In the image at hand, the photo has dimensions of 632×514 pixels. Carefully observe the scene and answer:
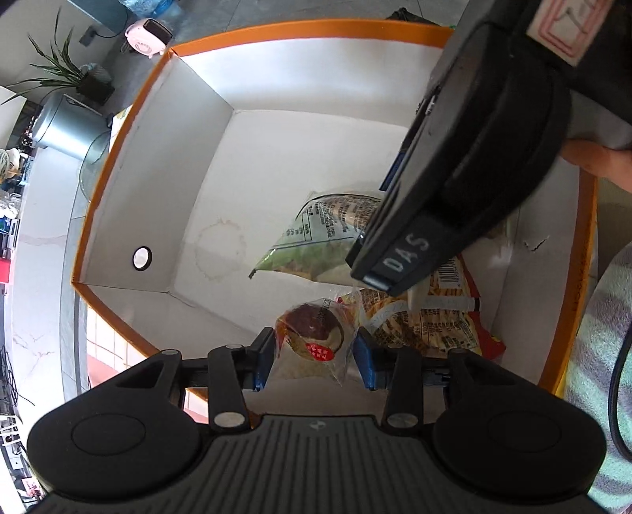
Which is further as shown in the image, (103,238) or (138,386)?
(103,238)

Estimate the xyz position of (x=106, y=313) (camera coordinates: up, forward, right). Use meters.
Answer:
(-0.033, 0.162, -0.145)

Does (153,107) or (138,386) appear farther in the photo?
(153,107)

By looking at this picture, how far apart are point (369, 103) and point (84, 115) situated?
1447mm

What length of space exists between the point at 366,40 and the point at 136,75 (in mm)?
1625

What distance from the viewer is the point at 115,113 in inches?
42.71

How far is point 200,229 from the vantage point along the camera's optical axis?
0.230 meters

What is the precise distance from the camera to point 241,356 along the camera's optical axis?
0.101m

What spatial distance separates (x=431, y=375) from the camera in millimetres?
86

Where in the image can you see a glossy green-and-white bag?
(316, 233)

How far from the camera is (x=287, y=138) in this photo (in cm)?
21.4

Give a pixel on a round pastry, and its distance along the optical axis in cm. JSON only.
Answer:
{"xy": [314, 335], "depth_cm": 13.7}

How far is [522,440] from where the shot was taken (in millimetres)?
43

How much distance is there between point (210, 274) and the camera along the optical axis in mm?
221

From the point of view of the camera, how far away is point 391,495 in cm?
3.8

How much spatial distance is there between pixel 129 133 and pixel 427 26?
0.727 ft

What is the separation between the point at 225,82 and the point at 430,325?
250 millimetres

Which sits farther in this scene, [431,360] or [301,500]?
[431,360]

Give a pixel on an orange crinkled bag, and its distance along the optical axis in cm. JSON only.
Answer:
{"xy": [435, 320], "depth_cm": 12.2}

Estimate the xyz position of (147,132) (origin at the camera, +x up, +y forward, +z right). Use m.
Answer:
(0.111, 0.199, -0.142)
